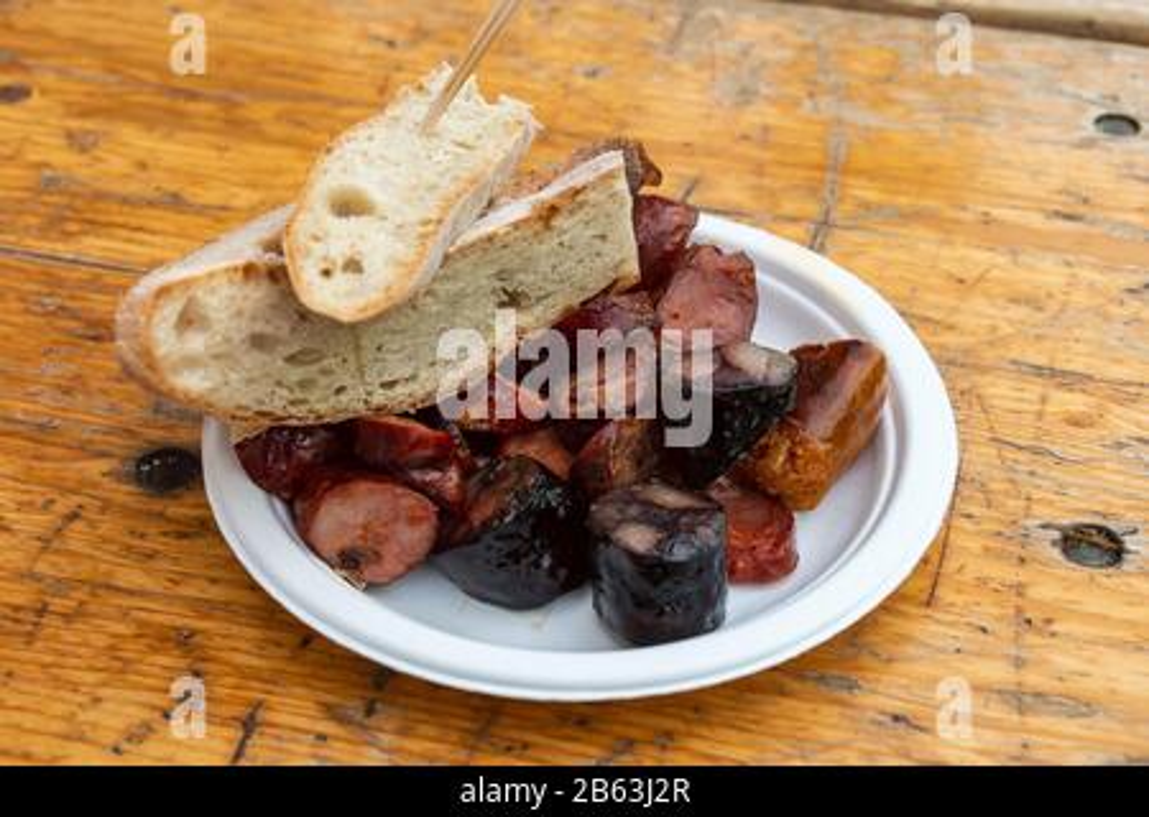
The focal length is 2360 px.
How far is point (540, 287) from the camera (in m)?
0.657
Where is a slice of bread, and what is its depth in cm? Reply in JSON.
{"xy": [379, 358], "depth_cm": 64.0}
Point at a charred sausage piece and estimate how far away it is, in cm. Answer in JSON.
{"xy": [823, 422], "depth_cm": 65.6}
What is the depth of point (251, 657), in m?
0.627
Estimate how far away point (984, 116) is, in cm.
88.3
